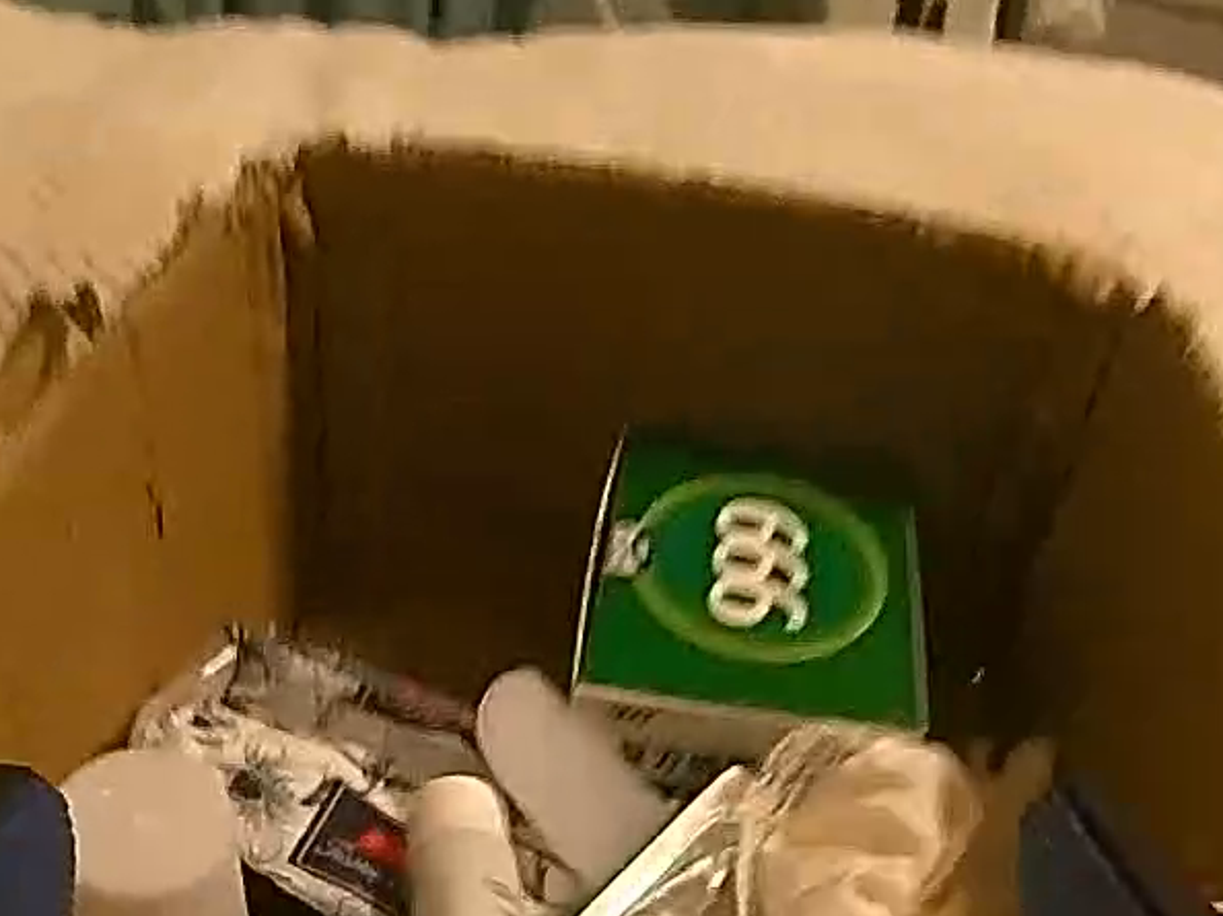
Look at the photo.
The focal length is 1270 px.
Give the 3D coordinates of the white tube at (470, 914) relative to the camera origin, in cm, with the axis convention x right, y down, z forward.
-1.2, 8.3, 20.8
